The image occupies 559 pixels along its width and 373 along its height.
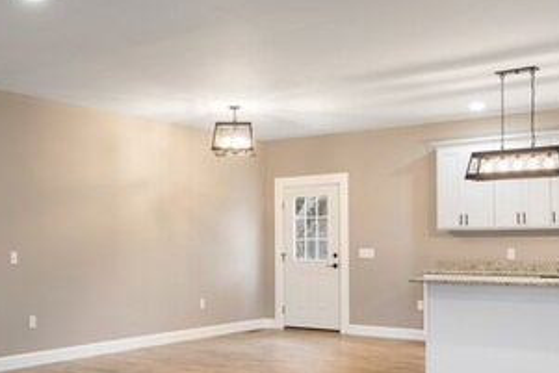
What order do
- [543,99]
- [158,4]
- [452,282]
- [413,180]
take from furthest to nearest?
[413,180], [543,99], [452,282], [158,4]

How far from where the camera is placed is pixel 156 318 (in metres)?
8.15

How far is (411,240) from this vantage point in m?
8.89

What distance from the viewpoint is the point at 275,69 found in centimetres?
611

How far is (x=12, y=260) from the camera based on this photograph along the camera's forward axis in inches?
256

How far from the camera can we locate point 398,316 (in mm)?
8894

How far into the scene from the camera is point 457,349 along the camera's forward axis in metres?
6.13

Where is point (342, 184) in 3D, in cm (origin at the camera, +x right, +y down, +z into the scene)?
(83, -1, 947)

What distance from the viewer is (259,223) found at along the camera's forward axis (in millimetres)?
10065

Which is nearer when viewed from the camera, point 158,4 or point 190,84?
point 158,4

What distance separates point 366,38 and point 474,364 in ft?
9.65

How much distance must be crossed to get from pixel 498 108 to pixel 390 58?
265cm

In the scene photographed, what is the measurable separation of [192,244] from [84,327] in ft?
6.62

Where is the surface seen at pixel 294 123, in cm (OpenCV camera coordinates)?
(17, -78, 876)

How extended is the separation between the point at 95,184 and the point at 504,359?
445 centimetres

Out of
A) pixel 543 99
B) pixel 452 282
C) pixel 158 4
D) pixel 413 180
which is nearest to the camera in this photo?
pixel 158 4

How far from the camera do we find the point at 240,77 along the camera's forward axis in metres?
6.33

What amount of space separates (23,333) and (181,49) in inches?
128

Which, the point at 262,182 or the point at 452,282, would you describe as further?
the point at 262,182

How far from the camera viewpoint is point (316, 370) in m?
6.60

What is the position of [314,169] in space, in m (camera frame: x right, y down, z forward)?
(0.47, -0.22, 9.72)

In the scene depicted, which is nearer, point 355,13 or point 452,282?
point 355,13

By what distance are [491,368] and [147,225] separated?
163 inches
